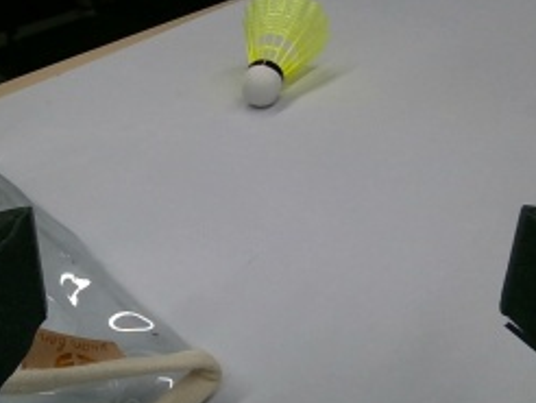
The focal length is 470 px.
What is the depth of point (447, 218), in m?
0.214
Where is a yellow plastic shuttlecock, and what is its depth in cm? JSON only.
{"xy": [286, 22], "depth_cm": 32.3}
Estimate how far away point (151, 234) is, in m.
0.224
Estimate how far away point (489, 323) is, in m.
0.167
